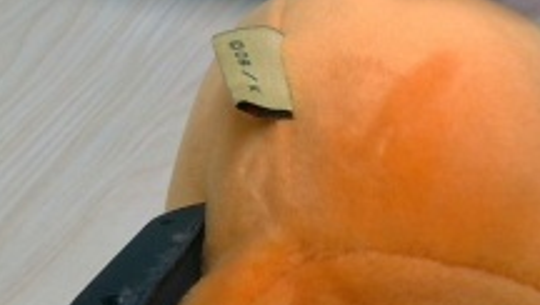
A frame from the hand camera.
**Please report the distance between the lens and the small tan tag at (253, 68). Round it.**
Somewhere near 8 cm.

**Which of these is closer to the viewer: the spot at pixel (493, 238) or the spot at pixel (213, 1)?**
The spot at pixel (493, 238), I think.

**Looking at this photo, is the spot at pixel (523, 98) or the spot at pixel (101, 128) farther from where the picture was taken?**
The farther one is the spot at pixel (101, 128).

